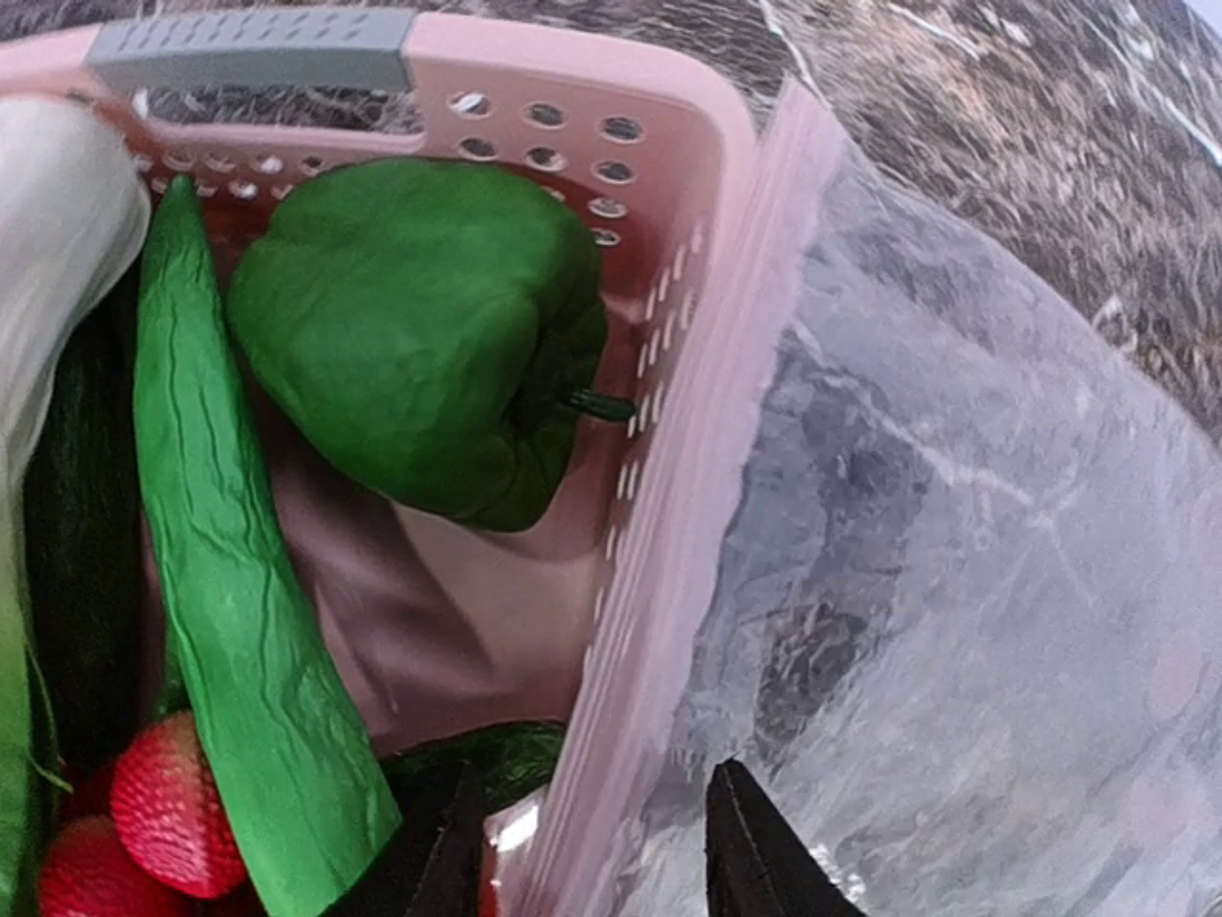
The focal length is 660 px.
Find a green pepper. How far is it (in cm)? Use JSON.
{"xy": [411, 325], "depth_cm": 10.7}
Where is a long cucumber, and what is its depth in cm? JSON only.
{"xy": [239, 575], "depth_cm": 10.6}
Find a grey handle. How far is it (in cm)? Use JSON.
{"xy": [251, 46], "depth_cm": 9.7}
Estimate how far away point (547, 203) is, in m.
0.117
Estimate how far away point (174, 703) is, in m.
0.124
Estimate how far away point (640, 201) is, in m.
0.132
